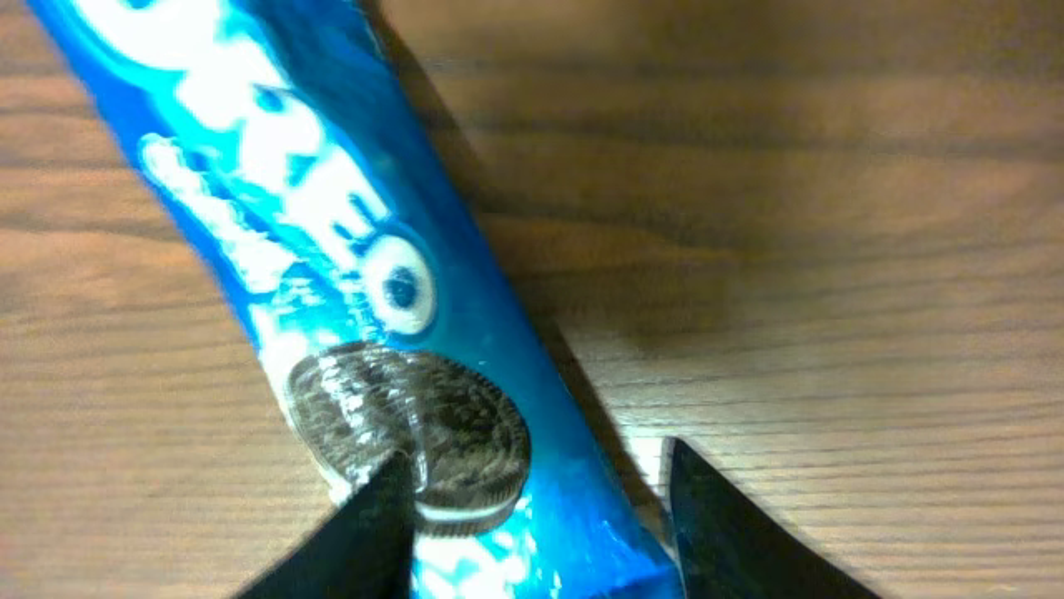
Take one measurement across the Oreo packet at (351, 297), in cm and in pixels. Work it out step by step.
True size ≈ 4.8 cm
Edges: (257, 355), (473, 223)
Apparent size = √((473 - 257)² + (355 - 223)²) = 253 px
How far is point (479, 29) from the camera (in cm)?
11.2
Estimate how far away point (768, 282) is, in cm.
11.3
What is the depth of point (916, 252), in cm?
10.9
